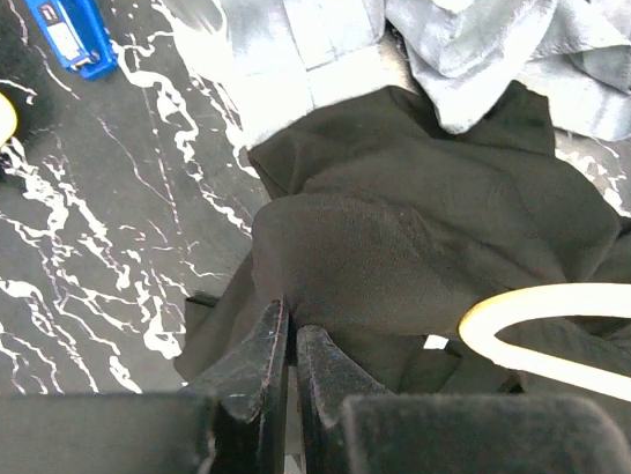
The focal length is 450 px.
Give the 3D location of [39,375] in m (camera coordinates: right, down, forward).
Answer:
(-0.259, 0.130, 0.408)

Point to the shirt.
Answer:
[400,237]

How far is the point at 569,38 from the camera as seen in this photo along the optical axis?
285 millimetres

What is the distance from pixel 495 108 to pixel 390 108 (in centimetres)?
6.9

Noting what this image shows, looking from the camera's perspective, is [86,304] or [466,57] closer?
[466,57]

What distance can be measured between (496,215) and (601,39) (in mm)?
130

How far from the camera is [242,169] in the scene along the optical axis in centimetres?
35.7

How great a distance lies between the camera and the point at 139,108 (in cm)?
35.8

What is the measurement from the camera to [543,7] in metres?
0.272

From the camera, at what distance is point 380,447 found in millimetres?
31

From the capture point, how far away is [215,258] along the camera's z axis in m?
0.371

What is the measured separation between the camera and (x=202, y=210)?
0.366 m

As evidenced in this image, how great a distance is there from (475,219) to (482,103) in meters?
0.082

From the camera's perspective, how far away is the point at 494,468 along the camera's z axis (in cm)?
3.0

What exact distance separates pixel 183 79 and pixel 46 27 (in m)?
0.098

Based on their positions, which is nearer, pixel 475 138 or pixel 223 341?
pixel 475 138

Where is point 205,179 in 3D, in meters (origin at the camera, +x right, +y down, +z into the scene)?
(-0.088, -0.046, 0.362)

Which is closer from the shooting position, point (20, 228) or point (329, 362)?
point (329, 362)
